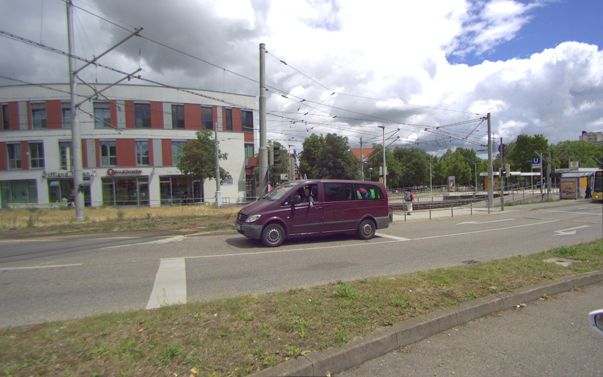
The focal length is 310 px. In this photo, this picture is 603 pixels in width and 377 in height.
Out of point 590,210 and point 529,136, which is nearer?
point 590,210

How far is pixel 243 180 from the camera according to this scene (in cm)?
3881

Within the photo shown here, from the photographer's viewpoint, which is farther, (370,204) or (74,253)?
(370,204)

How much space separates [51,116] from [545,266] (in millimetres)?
41783

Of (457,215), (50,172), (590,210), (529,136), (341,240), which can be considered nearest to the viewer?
(341,240)

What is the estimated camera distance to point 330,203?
9319mm

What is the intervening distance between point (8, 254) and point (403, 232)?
37.3ft

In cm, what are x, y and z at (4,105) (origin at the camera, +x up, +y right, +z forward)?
(865, -3164, 3267)

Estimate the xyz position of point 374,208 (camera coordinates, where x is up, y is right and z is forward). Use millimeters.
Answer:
(-563, 2297, 10049)

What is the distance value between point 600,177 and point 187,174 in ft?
129

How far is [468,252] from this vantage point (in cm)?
783

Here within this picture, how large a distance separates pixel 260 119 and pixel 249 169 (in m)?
27.4

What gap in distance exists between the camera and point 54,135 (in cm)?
3244

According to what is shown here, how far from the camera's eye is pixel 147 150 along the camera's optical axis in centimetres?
3406

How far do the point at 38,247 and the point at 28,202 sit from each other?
25.3 metres

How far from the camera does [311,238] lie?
9.90 meters

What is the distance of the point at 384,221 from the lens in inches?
407

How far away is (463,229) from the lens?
39.1 feet

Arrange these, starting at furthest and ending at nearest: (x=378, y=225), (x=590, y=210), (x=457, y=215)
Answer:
(x=590, y=210), (x=457, y=215), (x=378, y=225)

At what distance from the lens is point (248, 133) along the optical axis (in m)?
39.2

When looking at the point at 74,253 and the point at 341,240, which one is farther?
the point at 341,240

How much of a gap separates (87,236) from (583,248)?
46.2 ft

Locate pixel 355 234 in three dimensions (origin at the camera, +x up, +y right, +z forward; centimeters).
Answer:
(-144, 176, 1052)
